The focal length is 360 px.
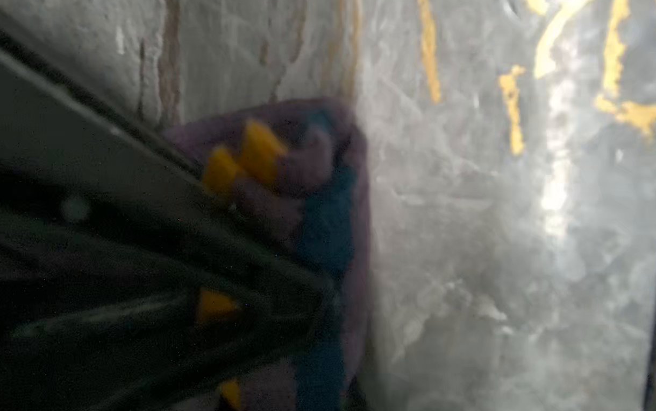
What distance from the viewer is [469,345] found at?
0.09 m

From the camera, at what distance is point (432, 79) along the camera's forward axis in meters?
0.07

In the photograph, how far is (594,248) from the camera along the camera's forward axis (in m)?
0.07

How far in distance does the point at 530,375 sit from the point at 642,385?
0.02 metres

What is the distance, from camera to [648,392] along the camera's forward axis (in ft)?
0.28

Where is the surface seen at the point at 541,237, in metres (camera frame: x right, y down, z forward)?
(0.042, 0.005, 0.076)

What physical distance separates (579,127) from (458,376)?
0.06 metres

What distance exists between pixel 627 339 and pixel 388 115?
2.52 inches

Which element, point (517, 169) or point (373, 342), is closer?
point (517, 169)

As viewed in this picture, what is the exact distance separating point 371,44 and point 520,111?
2.9 centimetres

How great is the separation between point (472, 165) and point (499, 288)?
0.087 ft

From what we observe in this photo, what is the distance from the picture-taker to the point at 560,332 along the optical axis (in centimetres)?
8.3

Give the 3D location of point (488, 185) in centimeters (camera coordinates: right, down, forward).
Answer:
(3.1, -0.4, 7.4)

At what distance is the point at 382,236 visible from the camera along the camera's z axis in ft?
0.27

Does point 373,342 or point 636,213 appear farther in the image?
point 373,342

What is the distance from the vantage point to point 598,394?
0.284 feet

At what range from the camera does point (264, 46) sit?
7.2 centimetres

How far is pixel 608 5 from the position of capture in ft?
0.20

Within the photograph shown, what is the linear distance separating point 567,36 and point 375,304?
0.205 feet

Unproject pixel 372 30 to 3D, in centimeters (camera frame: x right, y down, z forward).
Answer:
(0.8, -3.1, 6.7)

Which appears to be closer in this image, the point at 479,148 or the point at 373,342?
the point at 479,148
